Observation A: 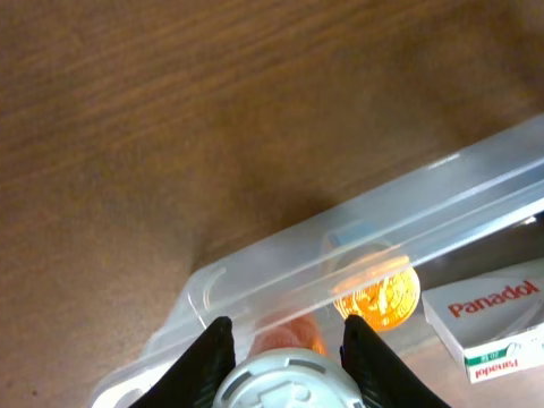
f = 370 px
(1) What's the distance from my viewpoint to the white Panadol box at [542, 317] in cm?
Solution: 16.7cm
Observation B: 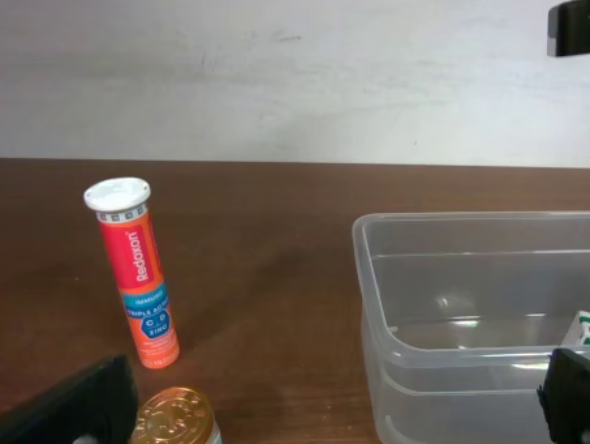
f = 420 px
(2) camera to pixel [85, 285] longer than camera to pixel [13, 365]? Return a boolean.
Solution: True
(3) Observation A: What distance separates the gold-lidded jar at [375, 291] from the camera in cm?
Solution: 15.6cm
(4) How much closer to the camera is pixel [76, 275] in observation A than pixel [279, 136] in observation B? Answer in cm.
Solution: 39.3cm
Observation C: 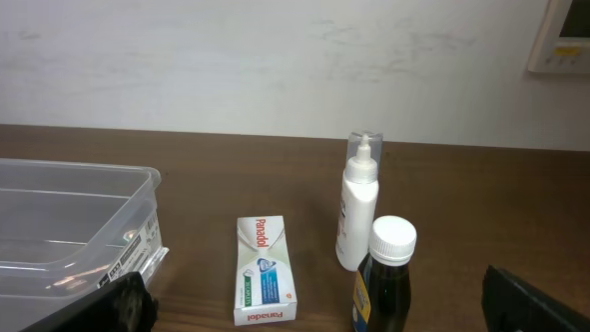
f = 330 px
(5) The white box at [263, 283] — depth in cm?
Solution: 28.0cm
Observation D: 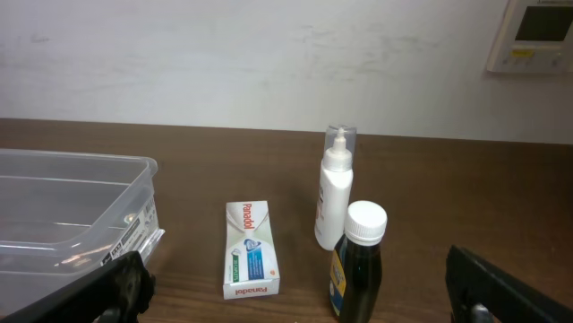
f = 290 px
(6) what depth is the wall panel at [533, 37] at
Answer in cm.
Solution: 49.5cm
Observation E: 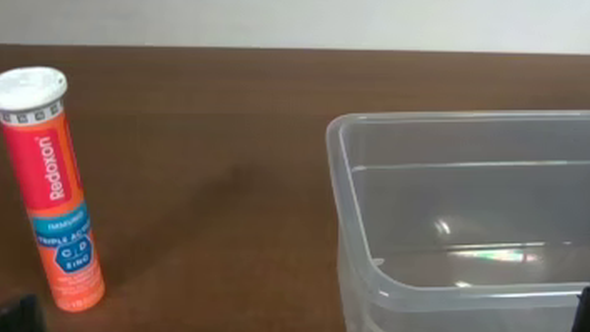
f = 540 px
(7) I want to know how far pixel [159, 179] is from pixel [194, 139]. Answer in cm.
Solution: 6.0cm
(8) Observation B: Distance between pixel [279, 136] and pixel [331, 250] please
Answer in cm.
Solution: 24.2cm
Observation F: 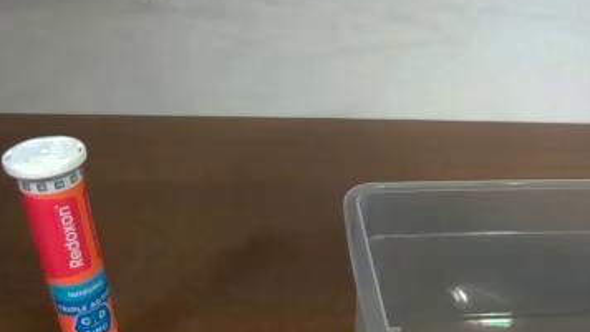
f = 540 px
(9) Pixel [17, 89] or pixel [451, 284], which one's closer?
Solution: Pixel [451, 284]
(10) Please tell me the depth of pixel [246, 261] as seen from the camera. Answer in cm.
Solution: 39.7cm
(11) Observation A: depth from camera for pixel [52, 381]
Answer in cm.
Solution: 24.2cm
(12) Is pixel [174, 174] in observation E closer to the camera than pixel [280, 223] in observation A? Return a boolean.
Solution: False
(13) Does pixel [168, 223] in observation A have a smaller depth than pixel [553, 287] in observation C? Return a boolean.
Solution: True
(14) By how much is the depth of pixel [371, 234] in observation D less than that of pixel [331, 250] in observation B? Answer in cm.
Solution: 23.0cm
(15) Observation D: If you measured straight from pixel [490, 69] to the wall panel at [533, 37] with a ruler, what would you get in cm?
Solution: 7.4cm
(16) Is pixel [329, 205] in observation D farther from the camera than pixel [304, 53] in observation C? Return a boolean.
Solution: False
